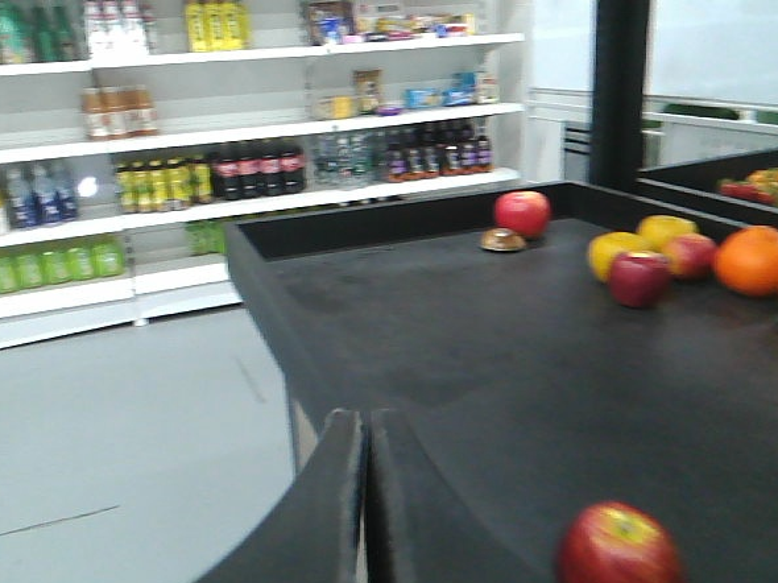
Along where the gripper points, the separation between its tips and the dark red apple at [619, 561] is 191 mm.
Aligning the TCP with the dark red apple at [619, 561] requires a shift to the right.
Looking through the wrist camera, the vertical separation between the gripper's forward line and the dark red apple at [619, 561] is 204 mm down.
